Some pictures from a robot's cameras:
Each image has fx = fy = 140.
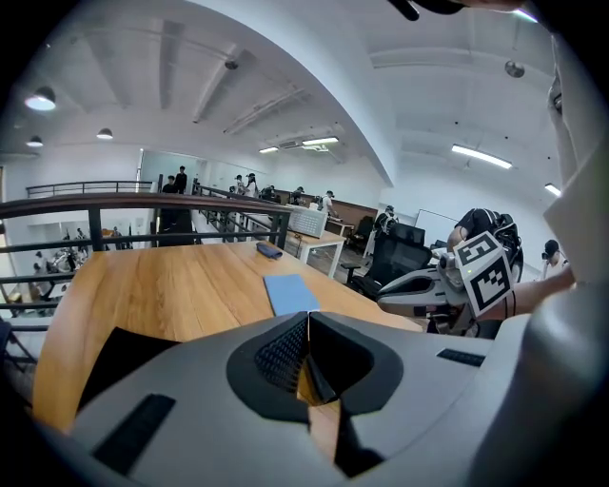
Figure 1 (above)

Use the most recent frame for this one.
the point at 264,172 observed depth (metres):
5.6
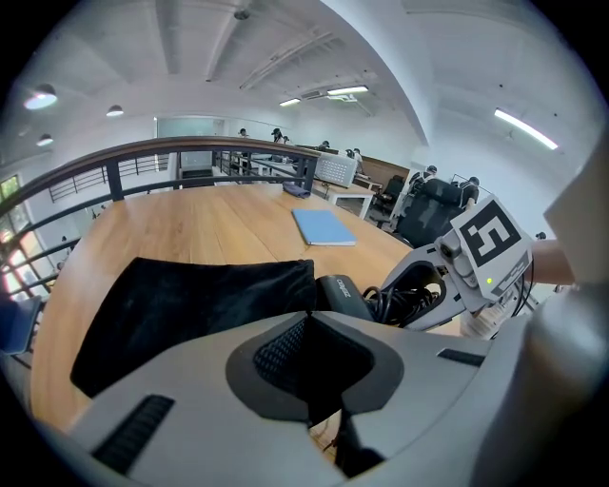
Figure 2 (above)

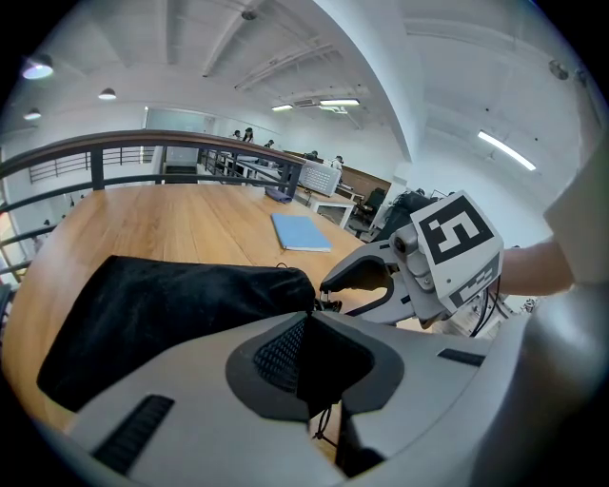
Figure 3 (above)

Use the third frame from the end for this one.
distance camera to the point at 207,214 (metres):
3.2
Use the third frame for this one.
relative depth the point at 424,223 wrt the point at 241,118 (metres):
-3.9
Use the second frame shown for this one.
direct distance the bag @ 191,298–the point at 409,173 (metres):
4.6
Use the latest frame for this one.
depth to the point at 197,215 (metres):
0.4
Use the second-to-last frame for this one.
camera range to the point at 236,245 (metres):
0.3
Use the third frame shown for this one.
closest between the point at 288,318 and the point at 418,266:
point at 288,318
